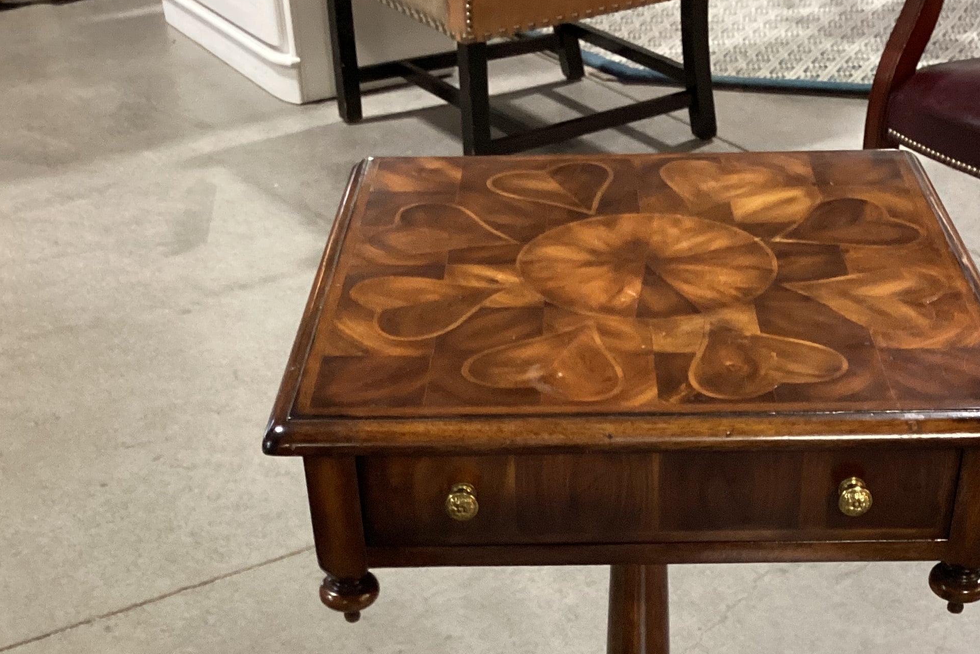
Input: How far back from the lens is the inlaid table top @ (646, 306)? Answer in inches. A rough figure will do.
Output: It's 61 in away.
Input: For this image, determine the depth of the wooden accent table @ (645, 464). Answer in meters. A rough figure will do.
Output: Maybe 1.45 m.
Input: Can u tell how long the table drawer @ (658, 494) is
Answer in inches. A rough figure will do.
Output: close to 17 in
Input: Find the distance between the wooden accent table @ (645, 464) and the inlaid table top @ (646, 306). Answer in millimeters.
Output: About 170 mm.
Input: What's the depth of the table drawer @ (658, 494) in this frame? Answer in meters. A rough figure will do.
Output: Estimated at 1.46 m.
